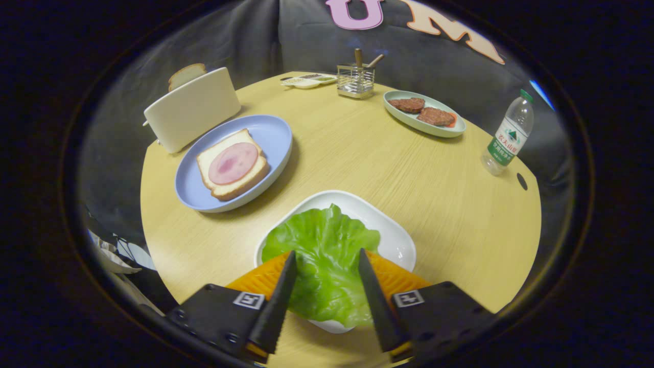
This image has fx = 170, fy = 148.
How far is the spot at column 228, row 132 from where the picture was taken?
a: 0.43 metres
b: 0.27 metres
b: 0.27 metres

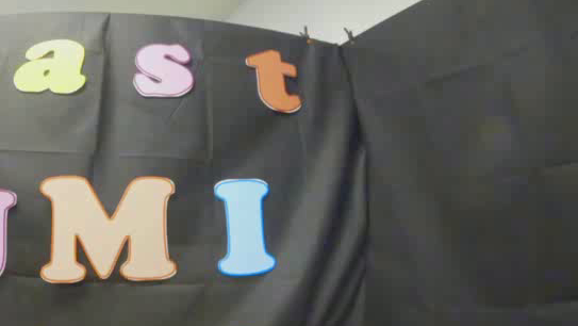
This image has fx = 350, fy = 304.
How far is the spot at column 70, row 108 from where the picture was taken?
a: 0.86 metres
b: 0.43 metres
a: 0.86 metres

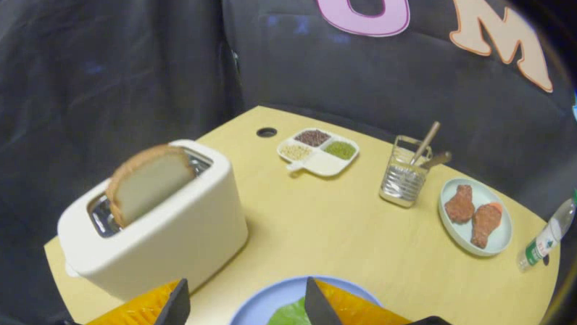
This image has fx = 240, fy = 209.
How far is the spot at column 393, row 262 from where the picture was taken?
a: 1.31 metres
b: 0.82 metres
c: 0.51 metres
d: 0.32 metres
d: 0.32 metres

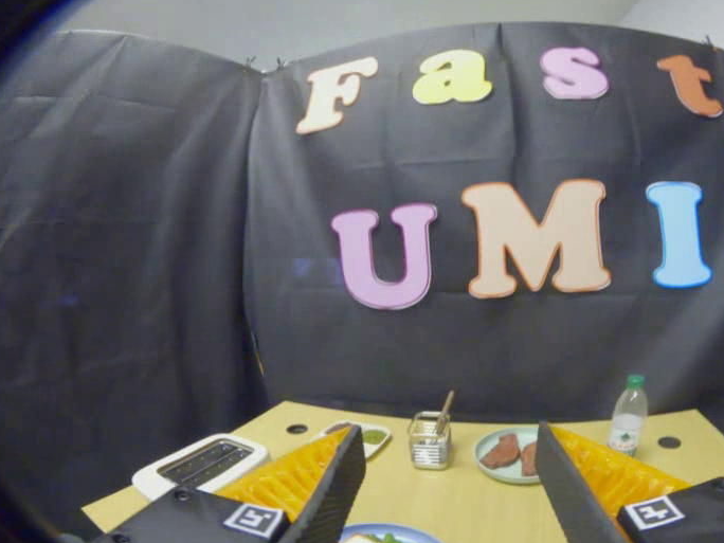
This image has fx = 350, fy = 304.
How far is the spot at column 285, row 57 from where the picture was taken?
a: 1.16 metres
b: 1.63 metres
a: 1.16 metres

